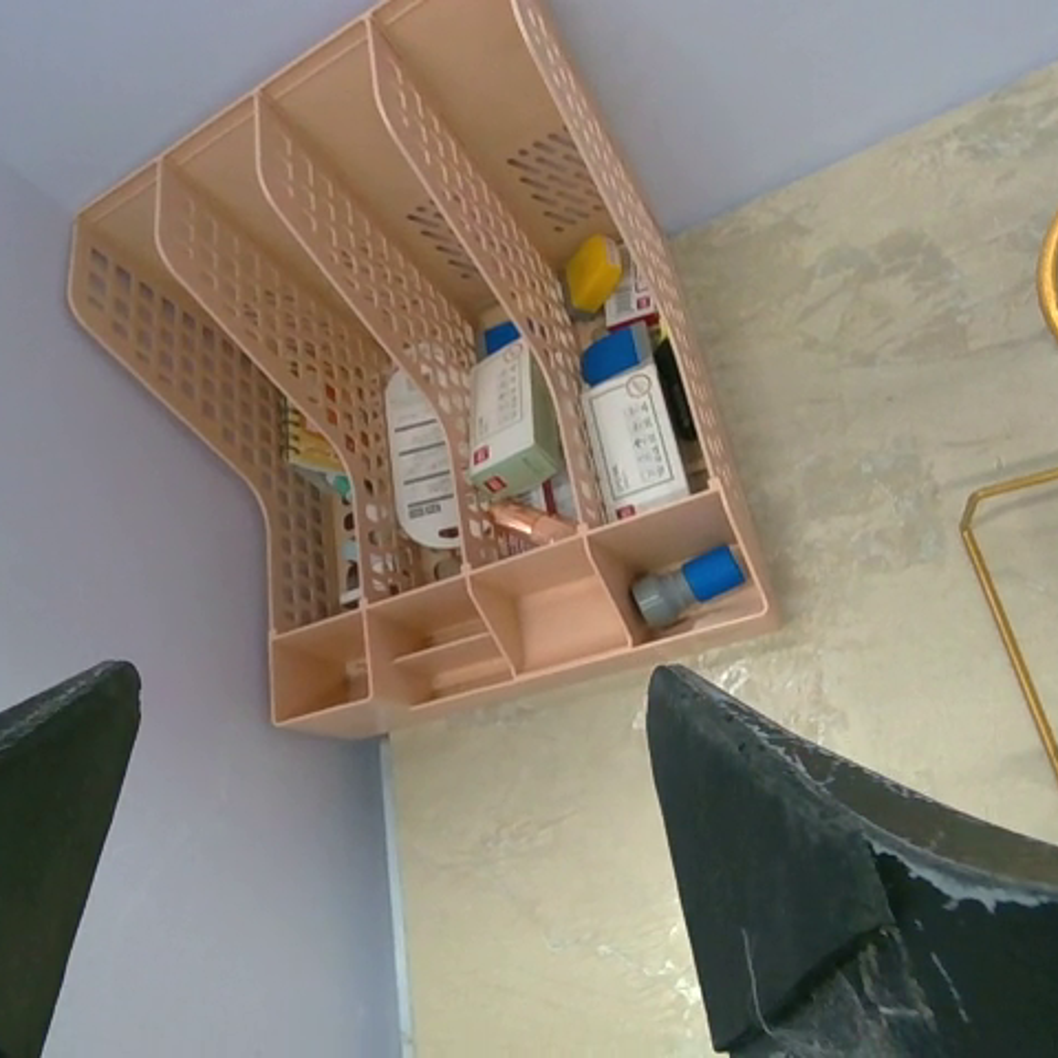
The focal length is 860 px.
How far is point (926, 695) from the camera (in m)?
0.47
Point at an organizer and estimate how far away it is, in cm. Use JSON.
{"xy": [320, 243], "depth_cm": 51.4}
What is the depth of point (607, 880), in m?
0.53
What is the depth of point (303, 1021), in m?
0.53
